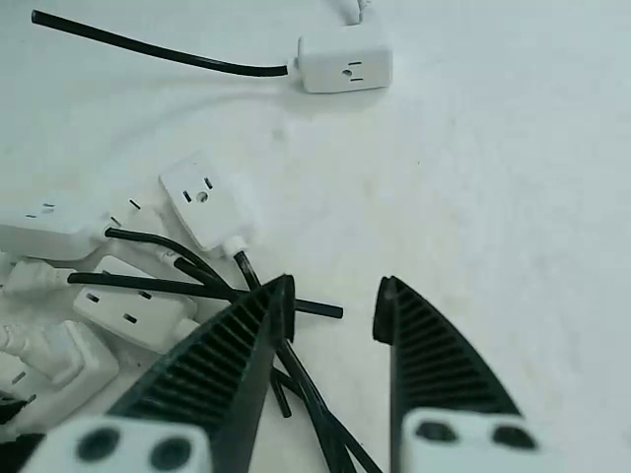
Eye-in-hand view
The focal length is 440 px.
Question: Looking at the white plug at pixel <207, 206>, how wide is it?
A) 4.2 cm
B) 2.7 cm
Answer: B

